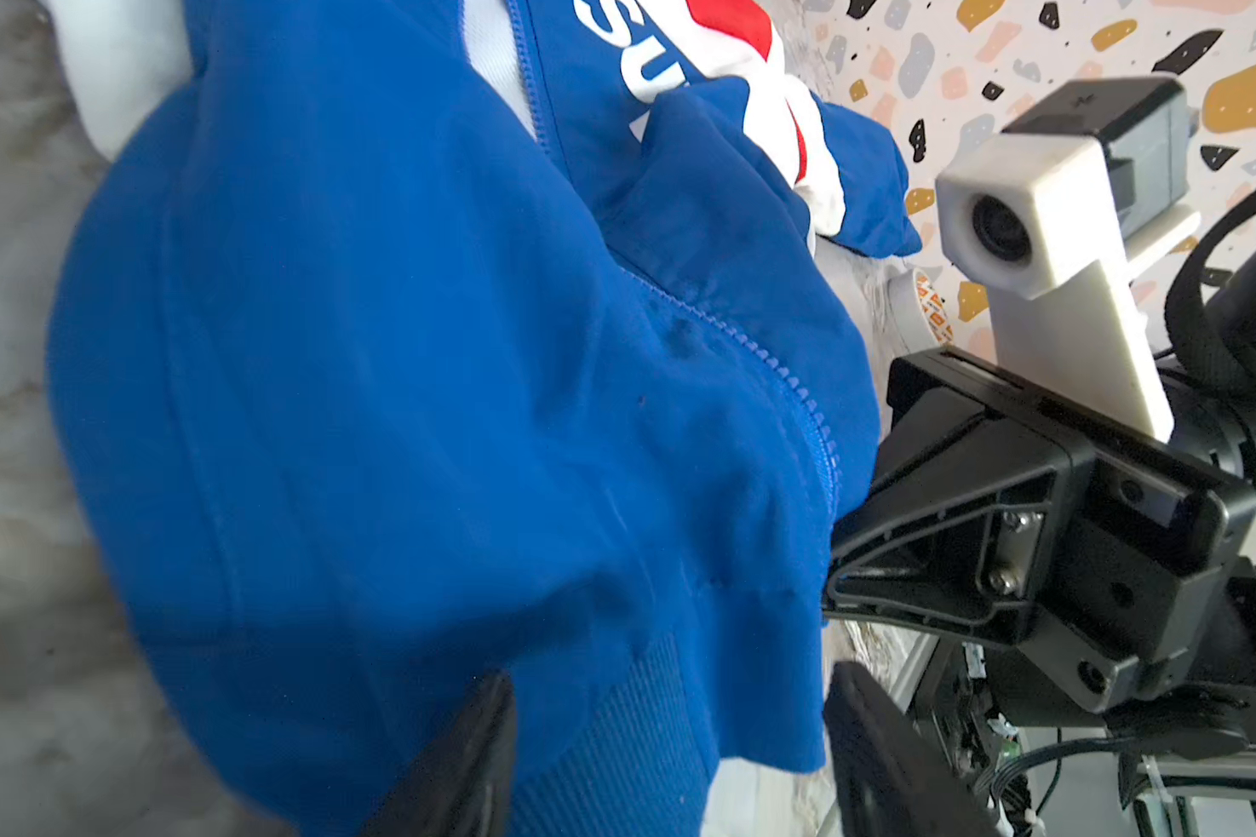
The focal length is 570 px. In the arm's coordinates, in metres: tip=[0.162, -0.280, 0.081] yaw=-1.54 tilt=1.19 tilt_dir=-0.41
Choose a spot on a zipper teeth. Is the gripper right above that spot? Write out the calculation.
Zipper teeth: at (820, 440)
Spot straight below the gripper: (591, 711)
Error right in the picture: about 0.045 m
Error up in the picture: about 0.056 m
Picture right, in the arm's axes = (cos(yaw), sin(yaw)) = (cos(-1.54), sin(-1.54)) = (0.031, -1.000)
Picture up, in the arm's axes = (-sin(yaw), cos(yaw)) = (1.000, 0.031)
Move = error right * picture right + error up * picture up = 0.045 * (0.031, -1.000) + 0.056 * (1.000, 0.031) = (0.057, -0.043) m
Target = tip + move = (0.162, -0.280) + (0.057, -0.043) = (0.219, -0.323) m
Length of the move = sqrt(0.057^2 + (-0.043)^2) = 0.071 m
Lined up (within 0.02 m)? 0.071 >= 0.02, so no
